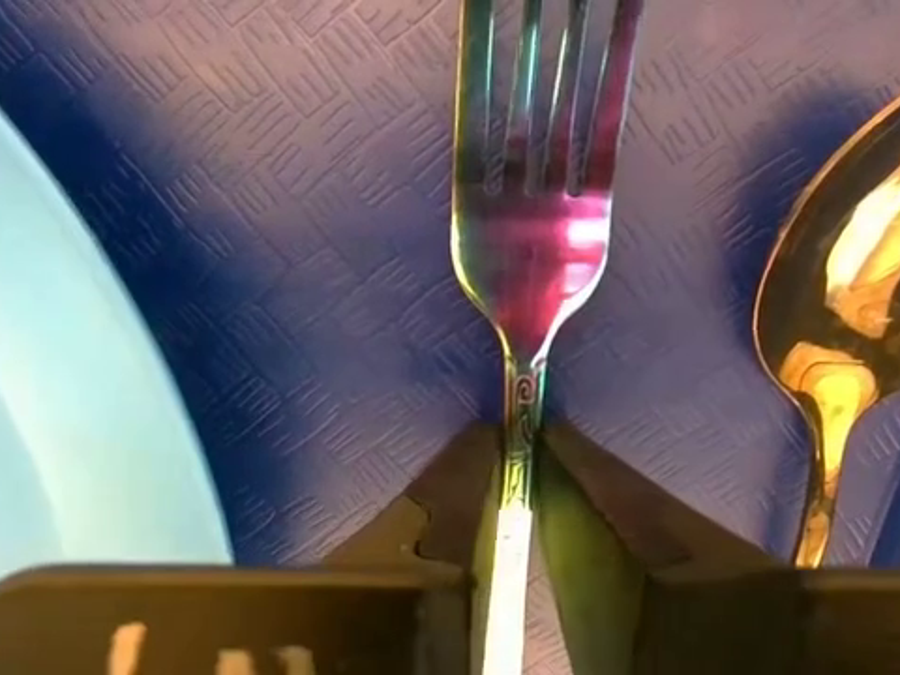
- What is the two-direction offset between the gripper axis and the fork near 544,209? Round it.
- 0.00 meters right; 0.04 meters up
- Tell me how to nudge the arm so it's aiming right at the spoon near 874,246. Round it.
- 0.05 meters right; 0.04 meters up
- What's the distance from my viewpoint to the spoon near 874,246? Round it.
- about 0.09 meters
